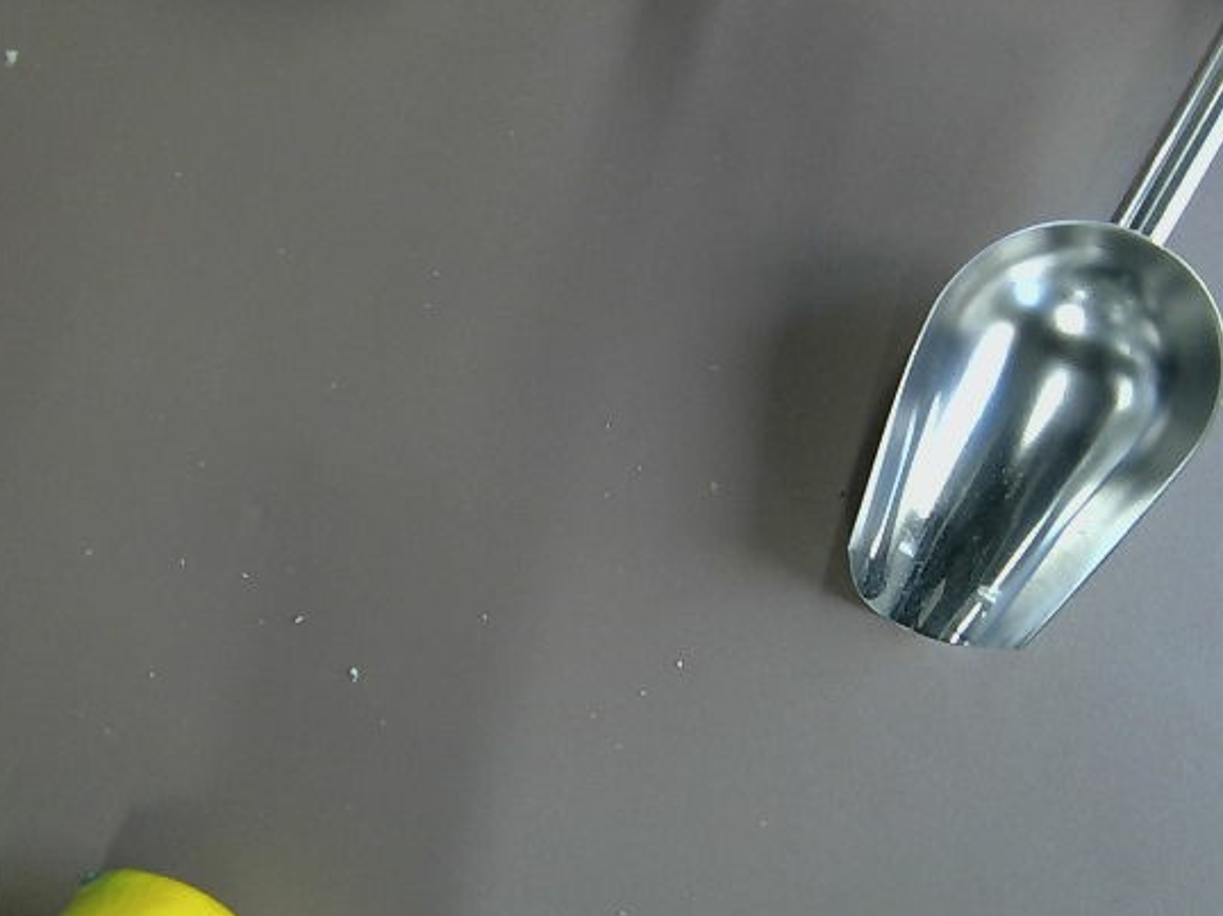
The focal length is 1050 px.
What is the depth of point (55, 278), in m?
0.377
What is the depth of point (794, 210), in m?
0.384
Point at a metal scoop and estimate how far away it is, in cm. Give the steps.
Position in the image: (1067, 367)
Edges: (1009, 236), (1215, 407)
Apparent span = √((1215 - 1009)² + (407 - 236)²) = 268 px
True span ≈ 8.7 cm
Depth = focal length · true span / apparent span = 1050 · 8.7 / 268 = 34.1 cm
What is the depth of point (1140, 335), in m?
0.350
